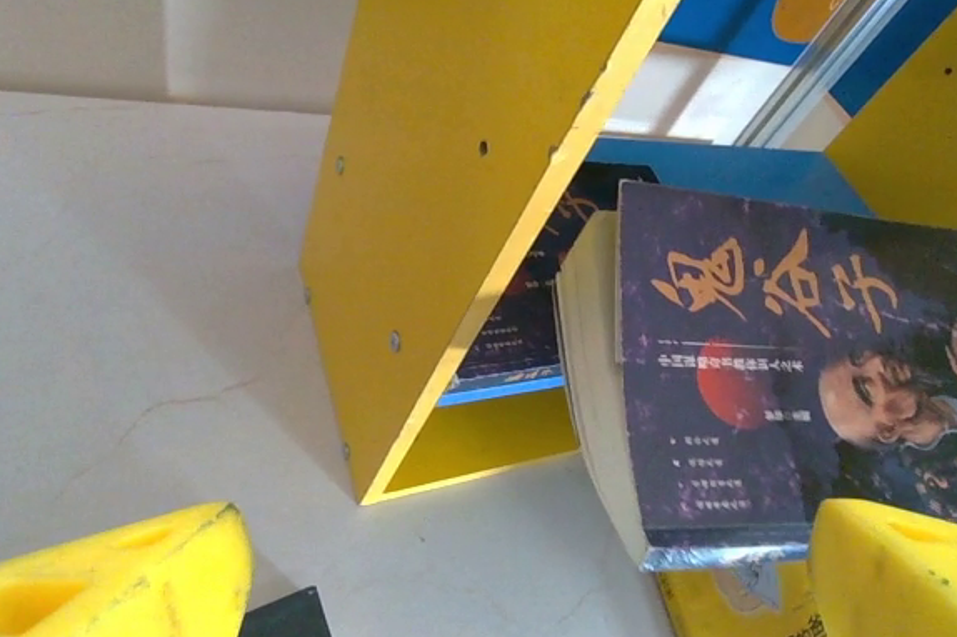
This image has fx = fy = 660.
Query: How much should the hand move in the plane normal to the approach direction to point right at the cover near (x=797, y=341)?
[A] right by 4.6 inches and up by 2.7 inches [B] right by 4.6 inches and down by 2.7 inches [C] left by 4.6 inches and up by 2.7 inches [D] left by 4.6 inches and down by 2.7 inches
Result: B
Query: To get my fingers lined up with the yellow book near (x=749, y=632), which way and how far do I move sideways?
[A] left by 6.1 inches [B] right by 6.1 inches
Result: B
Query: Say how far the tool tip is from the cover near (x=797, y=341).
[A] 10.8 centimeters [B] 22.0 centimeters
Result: B
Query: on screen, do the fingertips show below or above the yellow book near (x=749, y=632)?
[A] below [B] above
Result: B
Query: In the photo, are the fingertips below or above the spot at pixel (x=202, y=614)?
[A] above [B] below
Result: A
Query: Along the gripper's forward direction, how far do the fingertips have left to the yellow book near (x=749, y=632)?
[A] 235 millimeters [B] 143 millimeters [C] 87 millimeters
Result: A
